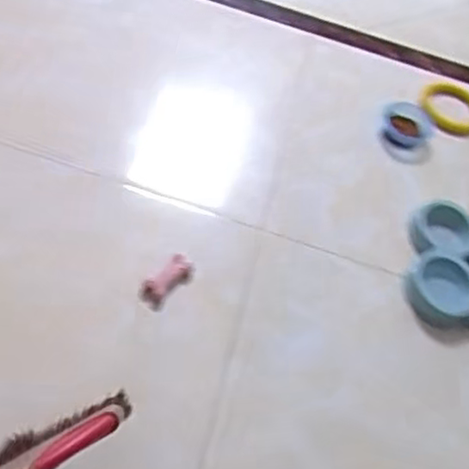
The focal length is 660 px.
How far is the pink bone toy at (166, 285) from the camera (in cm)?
147.9
